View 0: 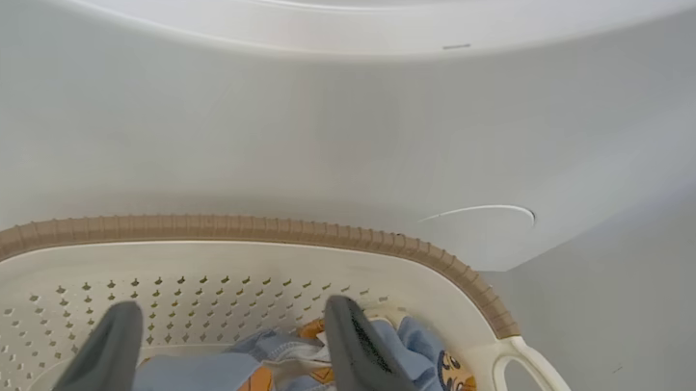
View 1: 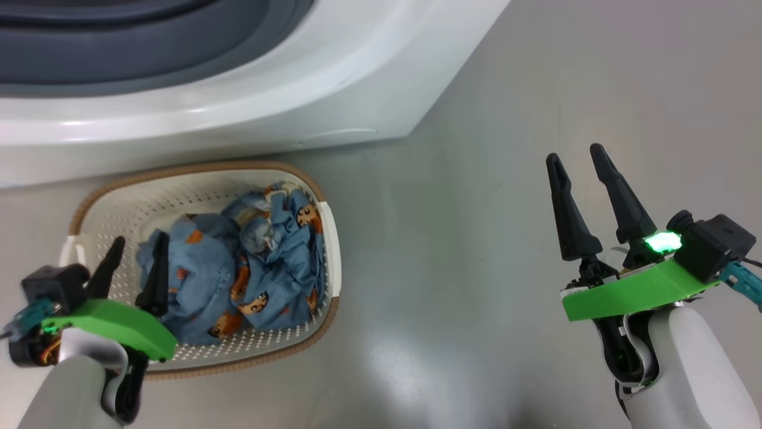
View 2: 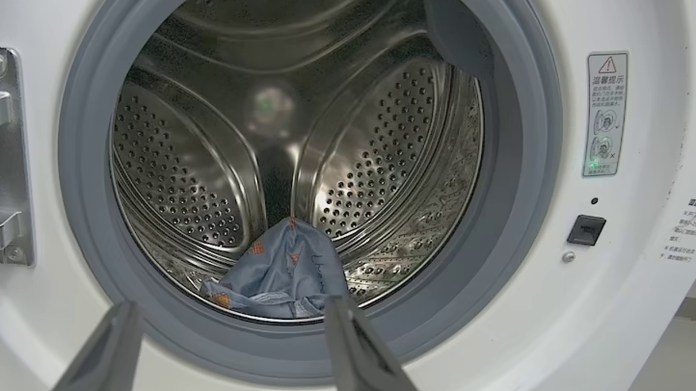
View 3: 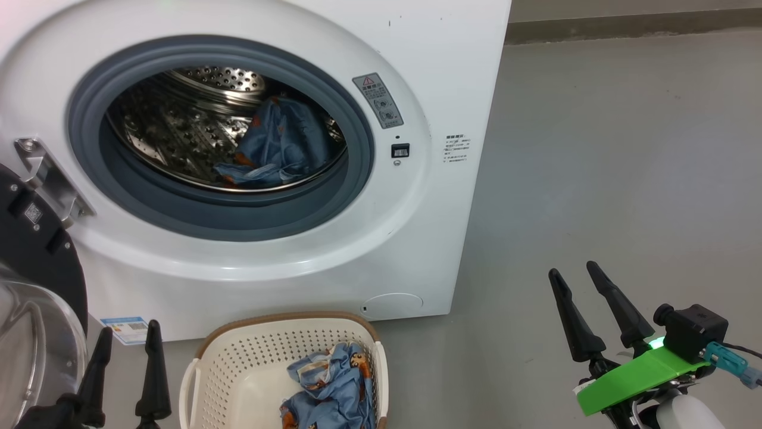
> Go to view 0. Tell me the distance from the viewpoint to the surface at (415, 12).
Roughly 187 millimetres.
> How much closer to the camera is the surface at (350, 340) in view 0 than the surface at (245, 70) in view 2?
507 millimetres.
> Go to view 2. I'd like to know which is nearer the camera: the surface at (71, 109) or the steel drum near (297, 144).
The surface at (71, 109).
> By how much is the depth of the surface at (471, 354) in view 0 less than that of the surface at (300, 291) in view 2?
223 millimetres.
